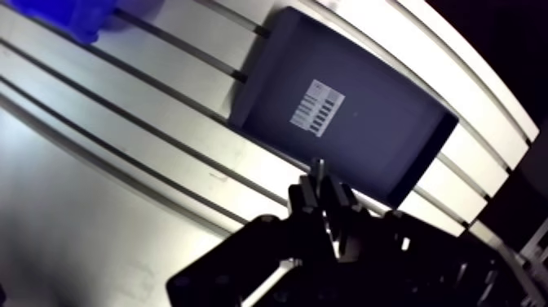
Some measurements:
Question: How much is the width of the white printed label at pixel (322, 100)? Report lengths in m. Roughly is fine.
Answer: 0.04 meters

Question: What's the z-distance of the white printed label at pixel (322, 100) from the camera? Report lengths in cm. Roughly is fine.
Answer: 30 centimeters

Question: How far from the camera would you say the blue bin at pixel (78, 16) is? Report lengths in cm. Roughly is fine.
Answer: 21 centimeters

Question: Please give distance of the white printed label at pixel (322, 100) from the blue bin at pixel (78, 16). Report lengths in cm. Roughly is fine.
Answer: 24 centimeters

